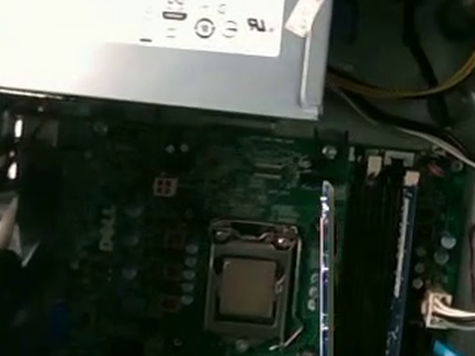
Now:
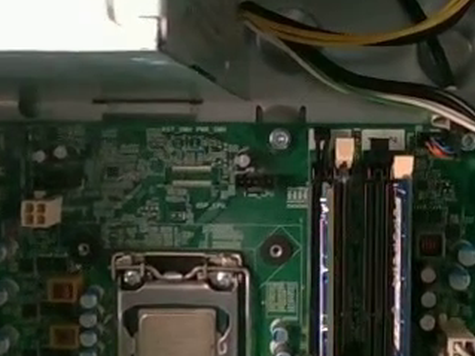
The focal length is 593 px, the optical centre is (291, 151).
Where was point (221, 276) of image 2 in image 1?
[281, 240]
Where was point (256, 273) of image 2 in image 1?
[306, 240]
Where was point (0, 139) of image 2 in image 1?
[140, 134]
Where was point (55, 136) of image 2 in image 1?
[180, 136]
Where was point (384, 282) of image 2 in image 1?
[391, 254]
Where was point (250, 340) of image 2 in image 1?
[297, 285]
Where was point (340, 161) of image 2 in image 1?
[370, 171]
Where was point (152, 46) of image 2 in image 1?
[316, 118]
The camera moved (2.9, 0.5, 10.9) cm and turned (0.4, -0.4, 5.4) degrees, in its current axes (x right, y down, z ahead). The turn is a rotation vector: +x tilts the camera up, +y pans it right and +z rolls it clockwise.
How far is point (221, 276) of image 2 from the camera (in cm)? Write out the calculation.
Match in image 1: (281, 240)
Lens distortion: small
Without the rotation = (281, 240) rotated by (-0.4, 0.4, -5.4) degrees = (294, 245)
Parallax in x = 294 − 221 = 73 px
Pixels from centre = 294 − 291 = 3 px
Depth = (focal length × move right − pixels from centre × move ahead) / parallax = (593 × 2.9 − 3 × 10.9) / 73 = (1719.7 − 32.7) / 73 = 1687 / 73 = 23.1 cm
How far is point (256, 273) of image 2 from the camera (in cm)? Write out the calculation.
Match in image 1: (306, 240)
Lens distortion: small
Without the rotation = (306, 240) rotated by (-0.4, 0.4, -5.4) degrees = (319, 242)
Parallax in x = 319 − 256 = 63 px
Pixels from centre = 319 − 291 = 28 px
Depth = (focal length × move right − pixels from centre × move ahead) / parallax = (593 × 2.9 − 28 × 10.9) / 63 = (1719.7 − 305.2) / 63 = 1414.5 / 63 = 22.5 cm
